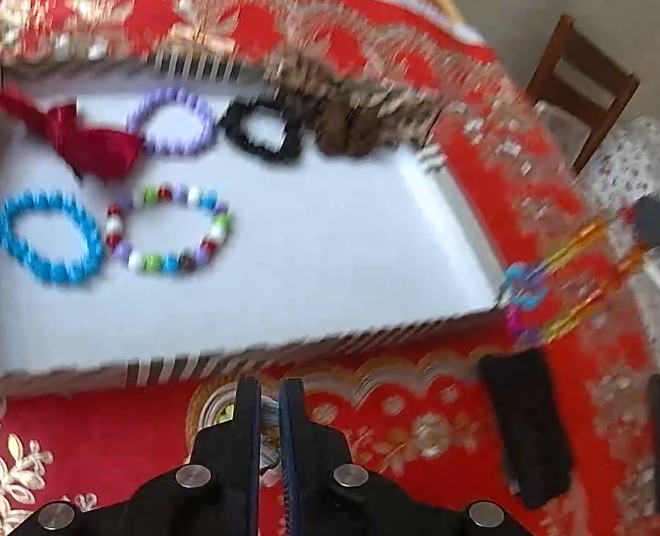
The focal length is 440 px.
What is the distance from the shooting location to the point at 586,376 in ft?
1.131

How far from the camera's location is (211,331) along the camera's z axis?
0.720 ft

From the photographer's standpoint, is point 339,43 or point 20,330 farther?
point 339,43

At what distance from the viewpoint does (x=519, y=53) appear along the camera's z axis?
101.3cm

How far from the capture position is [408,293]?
0.295m

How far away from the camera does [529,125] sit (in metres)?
0.574

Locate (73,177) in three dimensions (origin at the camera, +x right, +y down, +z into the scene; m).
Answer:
(-0.153, -0.057, 0.230)

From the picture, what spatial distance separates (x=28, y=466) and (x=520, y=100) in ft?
2.292

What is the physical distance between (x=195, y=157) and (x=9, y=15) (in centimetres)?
26.8

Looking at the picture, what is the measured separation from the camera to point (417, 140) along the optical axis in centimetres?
35.3

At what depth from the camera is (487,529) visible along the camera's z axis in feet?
0.209

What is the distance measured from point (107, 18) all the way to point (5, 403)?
0.353 meters

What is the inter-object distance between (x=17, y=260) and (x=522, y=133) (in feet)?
1.977

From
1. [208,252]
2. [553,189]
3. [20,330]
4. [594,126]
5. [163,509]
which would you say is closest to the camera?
[163,509]

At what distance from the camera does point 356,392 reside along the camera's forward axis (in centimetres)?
24.0

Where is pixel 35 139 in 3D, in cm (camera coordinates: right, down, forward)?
(-18.7, -8.8, 23.1)

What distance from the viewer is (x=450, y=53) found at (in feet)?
1.798

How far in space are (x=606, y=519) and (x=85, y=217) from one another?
44.4 cm

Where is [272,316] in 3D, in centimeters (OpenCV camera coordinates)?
(-3.1, 2.6, 24.0)

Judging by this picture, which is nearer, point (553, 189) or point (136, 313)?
point (136, 313)

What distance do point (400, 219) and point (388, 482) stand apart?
0.270 m

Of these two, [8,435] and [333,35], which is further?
[333,35]

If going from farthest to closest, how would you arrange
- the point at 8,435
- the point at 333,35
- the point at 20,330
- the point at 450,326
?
the point at 333,35 > the point at 450,326 > the point at 20,330 > the point at 8,435
